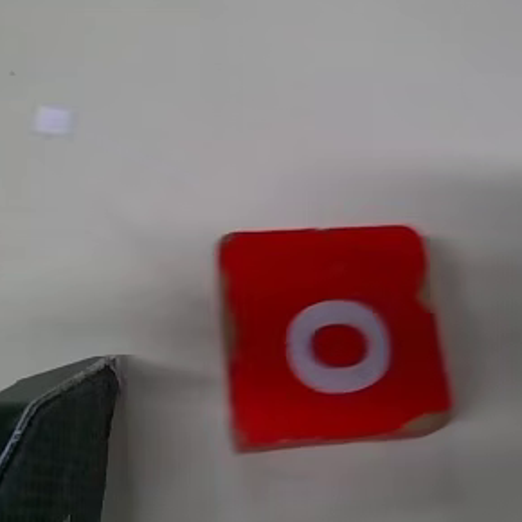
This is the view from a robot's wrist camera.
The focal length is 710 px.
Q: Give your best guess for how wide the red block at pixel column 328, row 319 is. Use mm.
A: Roughly 30 mm.
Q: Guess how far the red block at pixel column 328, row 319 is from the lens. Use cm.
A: Roughly 10.0 cm.
